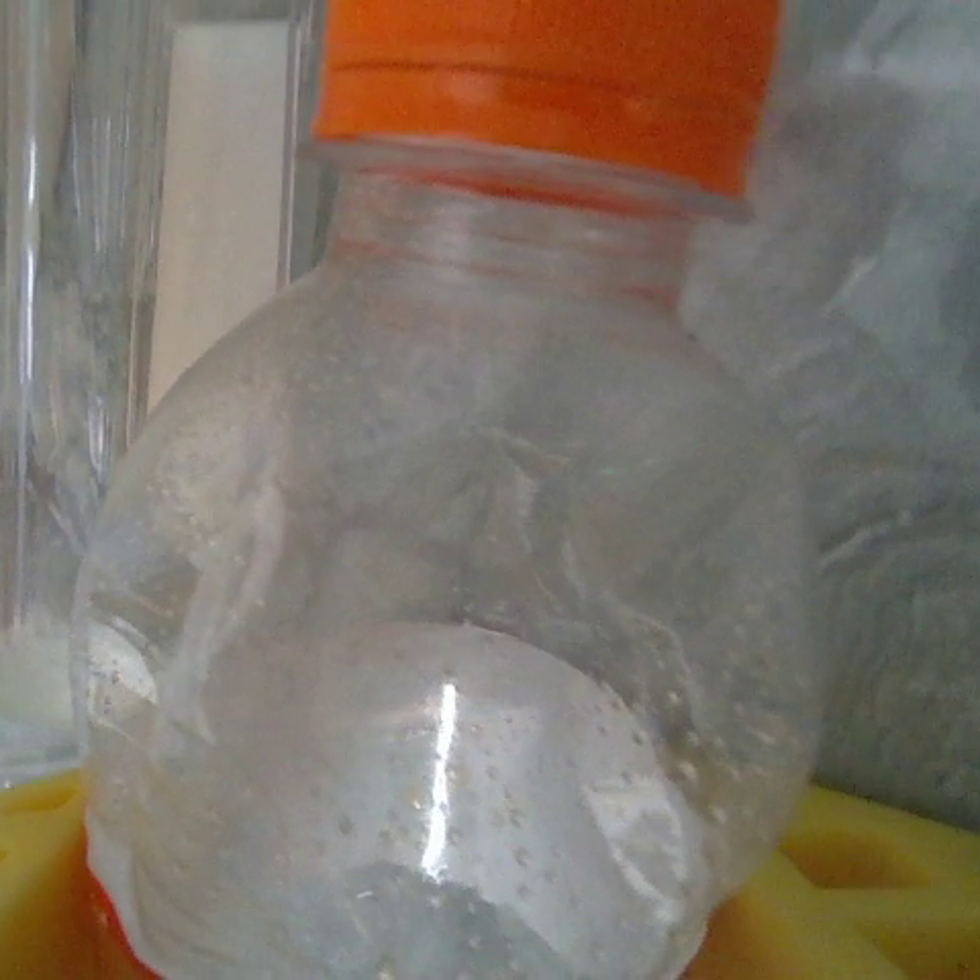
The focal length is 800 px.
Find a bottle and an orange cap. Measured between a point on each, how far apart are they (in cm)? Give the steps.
Bottle: pixel (448, 684), depth ~ 6.6 cm
Orange cap: pixel (629, 82), depth ~ 6.9 cm
Offset in the image plane ~ 5.4 cm
Depth offset = 6.9 - 6.6 = 0.3 cm
Straight-line distance = sqrt(offset in the image plane**2 + depth offset**2) = sqrt(5.4**2 + 0.3**2) = 5.4 cm
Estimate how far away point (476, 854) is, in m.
0.061
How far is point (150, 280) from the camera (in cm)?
13.5
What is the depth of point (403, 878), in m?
0.061
